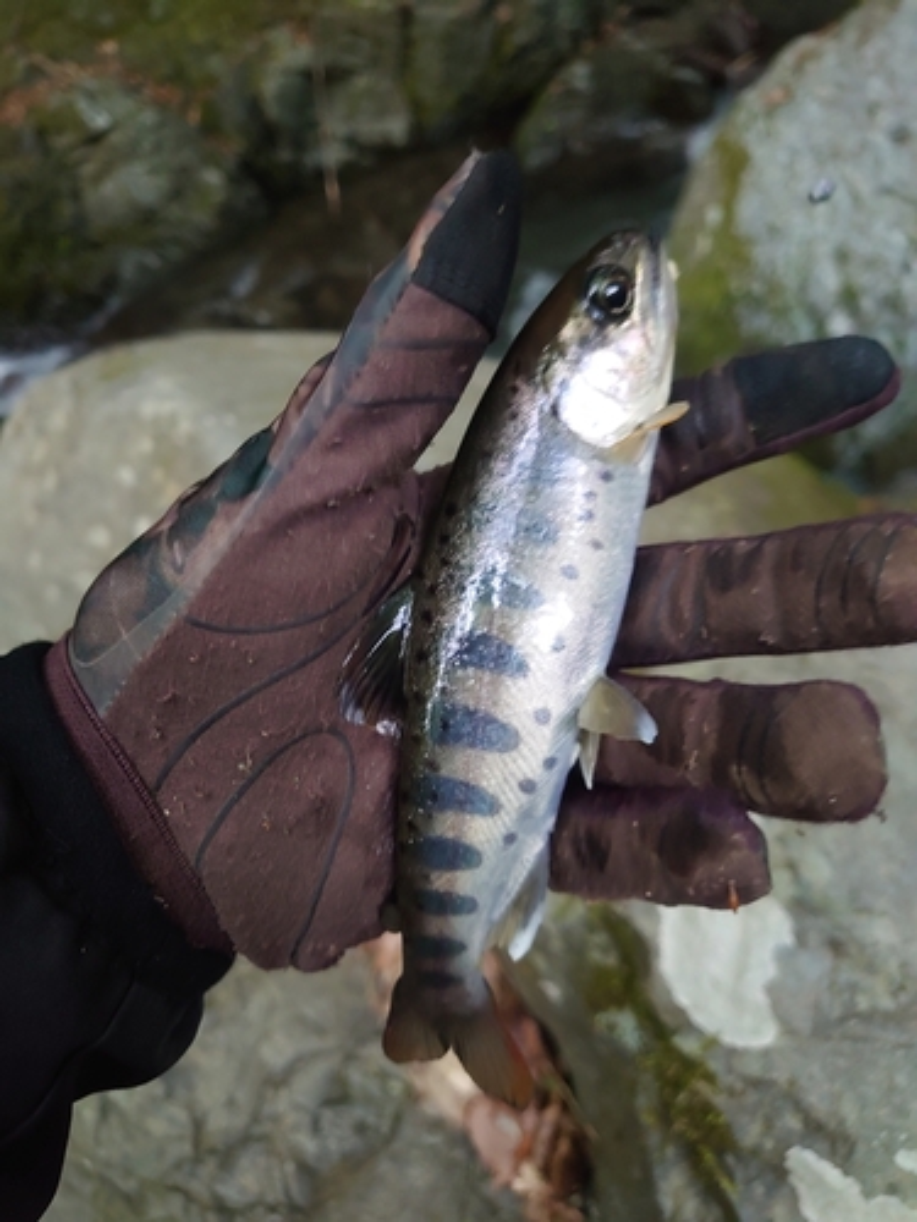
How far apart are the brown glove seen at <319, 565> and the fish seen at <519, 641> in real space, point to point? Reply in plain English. The distance from the brown glove seen at <319, 565> to the fish seen at <519, 641> is 0.042 metres.
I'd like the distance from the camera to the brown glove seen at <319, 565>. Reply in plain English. From the lens, the brown glove seen at <319, 565> is about 0.242 metres away.
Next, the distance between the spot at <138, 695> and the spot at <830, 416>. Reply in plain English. distance from the spot at <138, 695> to the spot at <830, 416> is roughly 0.144 metres
